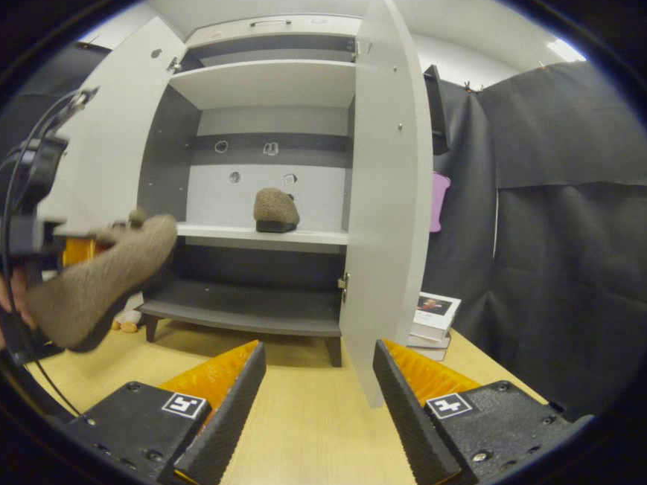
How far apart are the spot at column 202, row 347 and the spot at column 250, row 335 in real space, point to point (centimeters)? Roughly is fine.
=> 14
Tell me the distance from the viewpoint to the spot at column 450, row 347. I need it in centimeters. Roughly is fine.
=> 55
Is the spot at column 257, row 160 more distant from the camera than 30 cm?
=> Yes.
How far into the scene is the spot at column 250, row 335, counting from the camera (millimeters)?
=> 577
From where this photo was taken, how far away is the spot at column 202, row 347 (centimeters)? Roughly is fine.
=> 48
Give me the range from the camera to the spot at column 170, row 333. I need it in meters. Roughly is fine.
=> 0.51
